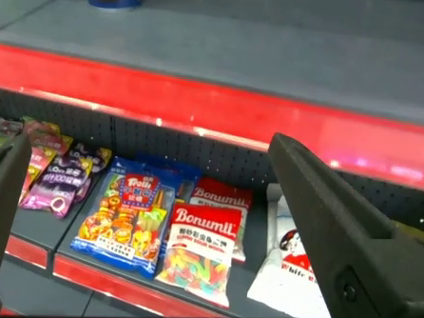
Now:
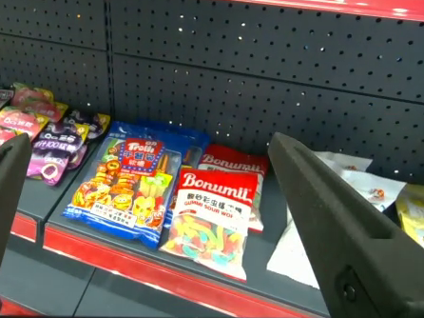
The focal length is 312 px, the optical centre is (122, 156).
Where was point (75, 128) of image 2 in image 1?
[80, 162]
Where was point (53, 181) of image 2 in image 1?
[61, 213]
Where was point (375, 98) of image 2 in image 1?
hidden
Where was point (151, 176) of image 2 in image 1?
[148, 211]
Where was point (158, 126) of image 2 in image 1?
[155, 160]
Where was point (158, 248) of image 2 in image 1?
[153, 277]
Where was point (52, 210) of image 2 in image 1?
[61, 241]
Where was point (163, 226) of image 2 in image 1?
[159, 256]
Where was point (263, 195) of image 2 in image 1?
[247, 228]
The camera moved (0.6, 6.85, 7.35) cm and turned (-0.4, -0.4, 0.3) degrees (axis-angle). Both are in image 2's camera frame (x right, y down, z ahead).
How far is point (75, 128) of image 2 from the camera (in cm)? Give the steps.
In image 1: (80, 162)
Lens distortion: small
Corrected for the turn = (80, 162) rotated by (0.4, 0.4, -0.3) degrees = (82, 160)
Parallax in y = 160 - 128 = 32 px
Pixels from centre = 160 - 156 = 4 px
Depth = (focal length * move down - pixels from centre * move ahead) / parallax = (312 * 6.85 - 4 * 7.35) / 32 = (2137.2 - 29.4) / 32 = 2107.8 / 32 = 65.9 cm
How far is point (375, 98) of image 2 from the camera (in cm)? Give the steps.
In image 1: hidden, so can't triangulate
Depth by eye ≈ 49.1 cm
